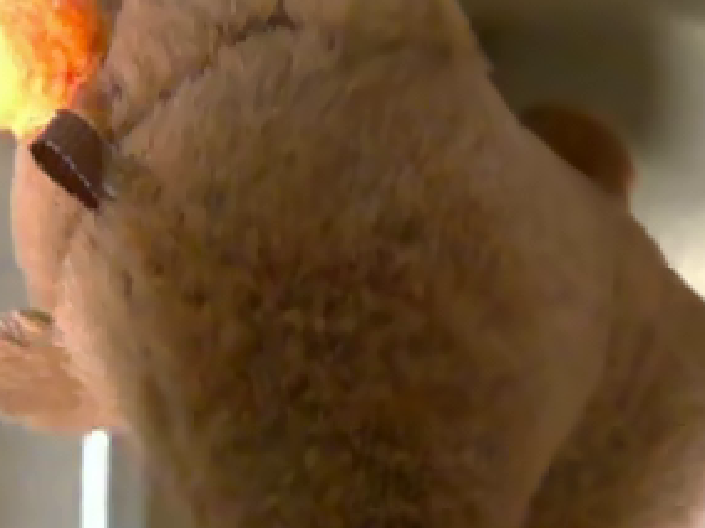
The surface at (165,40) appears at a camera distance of 9 cm.
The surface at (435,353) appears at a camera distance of 7 cm.
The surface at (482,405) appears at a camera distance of 7 cm.
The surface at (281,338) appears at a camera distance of 7 cm.
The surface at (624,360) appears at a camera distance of 9 cm.
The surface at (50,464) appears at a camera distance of 25 cm.
